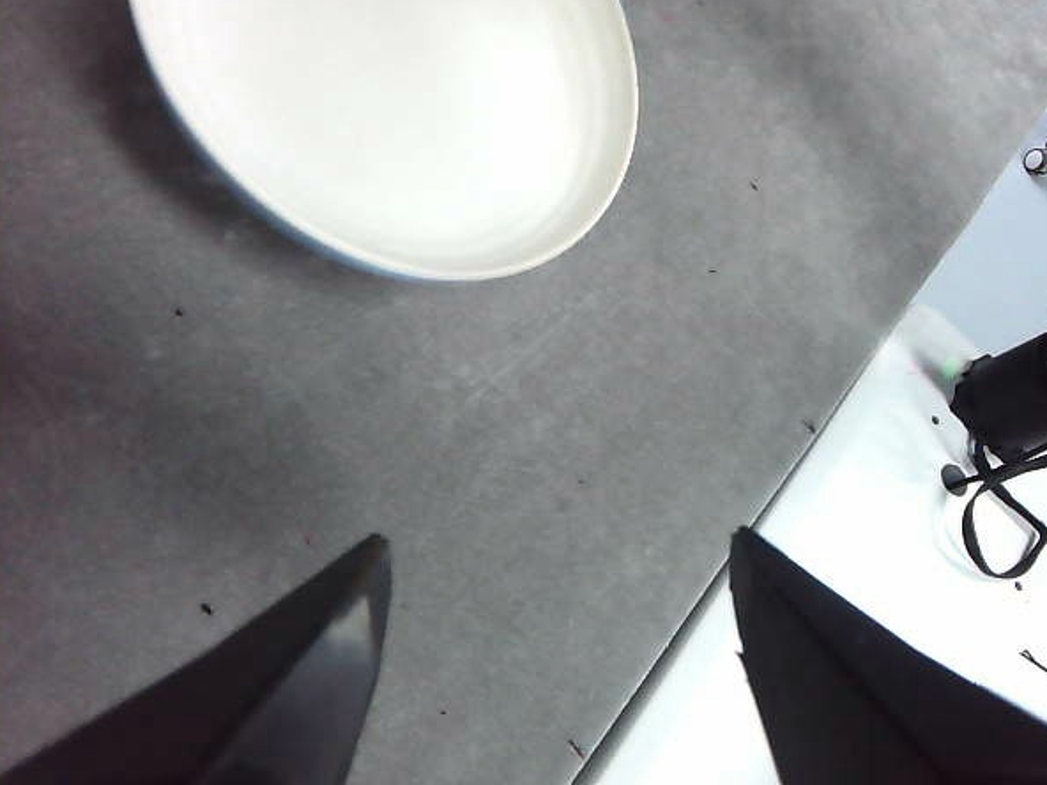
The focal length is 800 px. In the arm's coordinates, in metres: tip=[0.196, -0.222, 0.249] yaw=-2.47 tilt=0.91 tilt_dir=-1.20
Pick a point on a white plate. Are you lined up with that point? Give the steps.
White plate: at (418, 99)
Where the gripper would land if it went straight down: (358, 703)
Error right in the image ≈ -0.012 m, after correcting for the viewing angle (in raw pixels, the point is right of the landing spot)
Error up in the image ≈ 0.250 m
Image right, in the arm's axes = (cos(yaw), sin(yaw)) = (cos(-2.47), sin(-2.47)) = (-0.783, -0.622)
Image up, in the arm's axes = (-sin(yaw), cos(yaw)) = (0.622, -0.783)
Move = error right × image right + error up × image up = -0.012 × (-0.783, -0.622) + 0.250 × (0.622, -0.783) = (0.165, -0.188) m
Goal = tip + move = (0.196, -0.222) + (0.165, -0.188) = (0.361, -0.410) m
Distance to move = √(0.165² + (-0.188)²) = 0.250 m
Lined up (within 0.02 m)? 0.250 ≥ 0.02, so no
